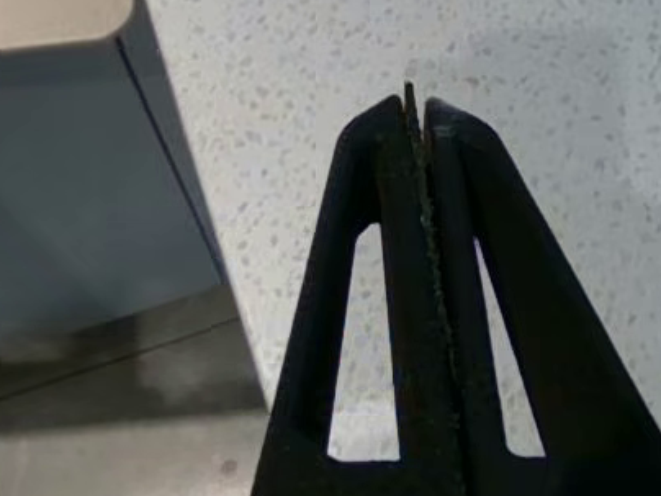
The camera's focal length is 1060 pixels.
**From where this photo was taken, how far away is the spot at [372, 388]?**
33.2 centimeters

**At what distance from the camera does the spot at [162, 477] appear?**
126.6 centimeters

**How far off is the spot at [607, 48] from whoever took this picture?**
37.1 centimeters

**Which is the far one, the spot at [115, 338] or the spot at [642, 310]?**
The spot at [115, 338]

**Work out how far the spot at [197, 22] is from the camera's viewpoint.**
37.9 centimeters

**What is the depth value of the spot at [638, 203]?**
35.1 centimeters

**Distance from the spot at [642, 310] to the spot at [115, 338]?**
104.6 centimeters

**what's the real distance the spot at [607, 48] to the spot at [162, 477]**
100.0 centimeters

